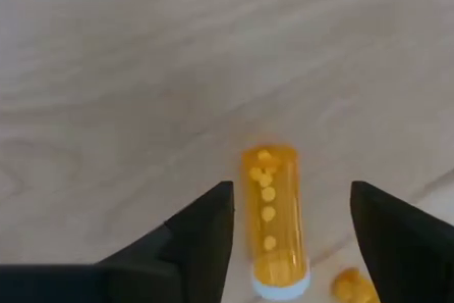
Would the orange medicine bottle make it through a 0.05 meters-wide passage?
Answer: Yep.
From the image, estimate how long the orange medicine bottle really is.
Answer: Approx. 0.070 meters.
